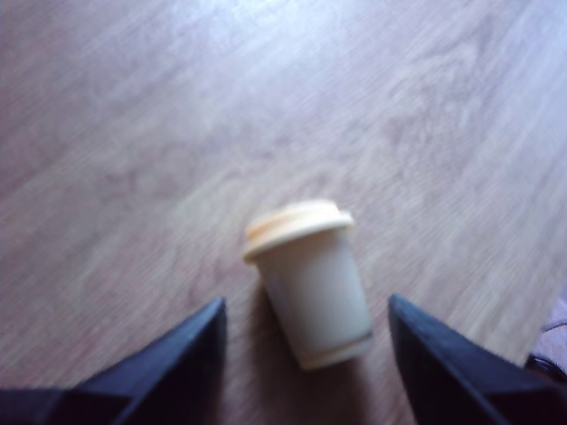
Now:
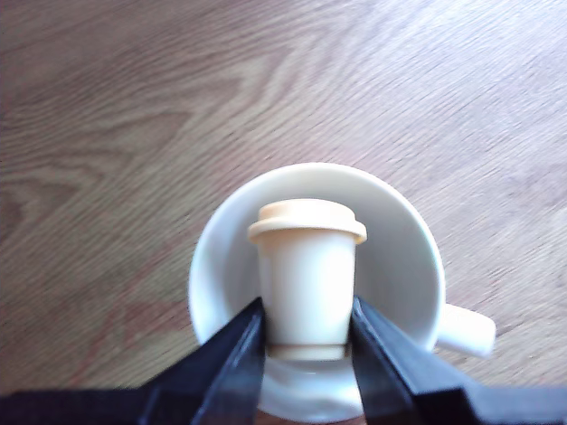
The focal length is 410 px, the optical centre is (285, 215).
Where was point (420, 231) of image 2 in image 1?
out of view
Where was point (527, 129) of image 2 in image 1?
[127, 112]
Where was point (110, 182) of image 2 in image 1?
out of view
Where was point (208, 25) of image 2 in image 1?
out of view
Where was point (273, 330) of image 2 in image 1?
moved
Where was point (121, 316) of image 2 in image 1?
out of view
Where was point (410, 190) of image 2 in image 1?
out of view
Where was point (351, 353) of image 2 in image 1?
on the gripper
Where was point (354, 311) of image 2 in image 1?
moved
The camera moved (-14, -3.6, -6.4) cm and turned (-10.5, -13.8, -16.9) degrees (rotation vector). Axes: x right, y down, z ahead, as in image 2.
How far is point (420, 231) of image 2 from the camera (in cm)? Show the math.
Match in image 1: out of view, so can't triangulate
Estimated depth ≈ 15.1 cm
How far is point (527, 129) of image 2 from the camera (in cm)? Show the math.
Match in image 1: (127, 112)
Lens distortion: small
With the camera's turn undone = (127, 112) rotated by (10.5, 13.8, 16.9) degrees = (272, 7)
Shift in x = 272 - 527 = -255 px
Pixels from centre = 272 - 285 = -13 px
Depth = (focal length · move right - pixels from centre · move ahead) / shift = (410 · (-14) - (-13) · (-6.4)) / (-255) = (-5740 - 83.2) / (-255) = -5823.2 / (-255) = 22.8 cm
